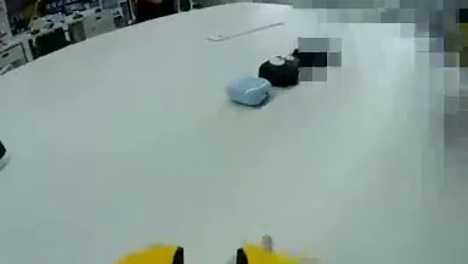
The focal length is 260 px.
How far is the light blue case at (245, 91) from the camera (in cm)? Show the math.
True size: about 5.2 cm
Opposite edges: (227, 91), (270, 91)
Apparent size = 270 - 227 = 43 px
Depth = focal length * true size / apparent size = 260 * 5.2 / 43 = 31.4 cm
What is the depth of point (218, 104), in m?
0.318
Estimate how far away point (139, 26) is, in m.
0.977
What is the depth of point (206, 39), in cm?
61.5
